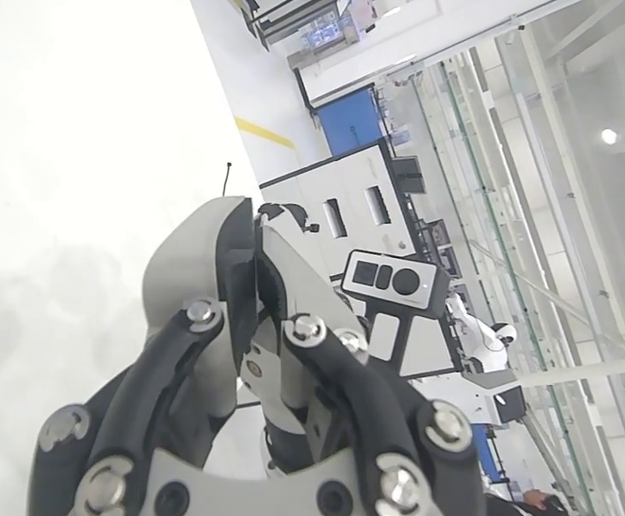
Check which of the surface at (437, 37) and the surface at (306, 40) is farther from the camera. the surface at (306, 40)
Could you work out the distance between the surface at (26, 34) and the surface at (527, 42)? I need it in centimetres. 489 centimetres
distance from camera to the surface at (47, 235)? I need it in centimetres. 21 centimetres
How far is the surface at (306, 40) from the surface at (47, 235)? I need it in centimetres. 447 centimetres
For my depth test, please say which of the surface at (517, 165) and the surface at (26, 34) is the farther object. the surface at (517, 165)
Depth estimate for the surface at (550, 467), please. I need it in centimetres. 469 centimetres
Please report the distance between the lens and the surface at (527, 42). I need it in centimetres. 404 centimetres
